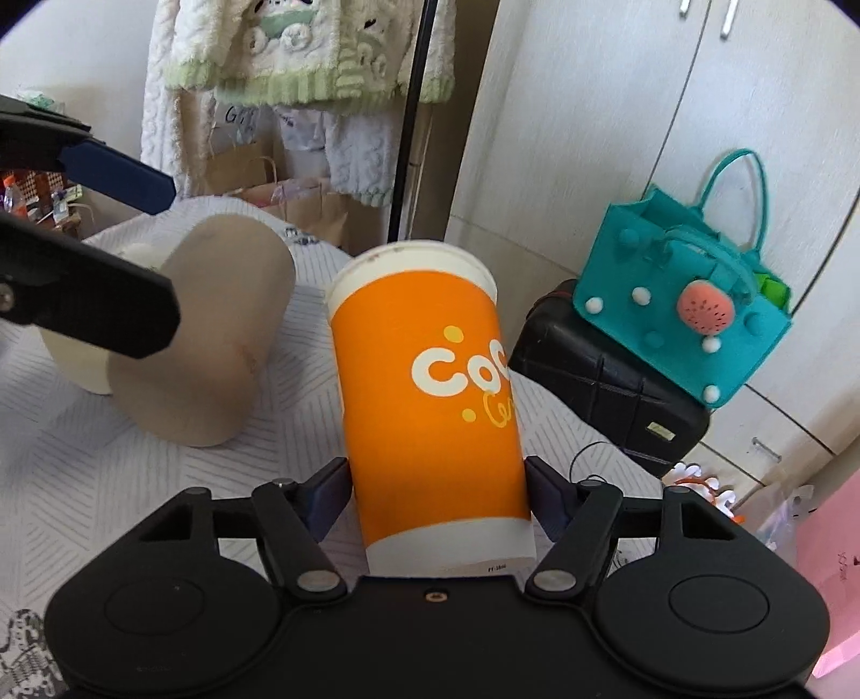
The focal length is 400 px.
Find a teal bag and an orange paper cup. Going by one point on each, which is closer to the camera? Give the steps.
Teal bag: at (706, 333), depth ≈ 41.7 cm
Orange paper cup: at (434, 450), depth ≈ 11.0 cm
Depths: 11.0 < 41.7
Answer: orange paper cup
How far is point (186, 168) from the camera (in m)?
0.636
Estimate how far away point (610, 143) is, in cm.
52.7
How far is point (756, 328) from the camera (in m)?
0.379
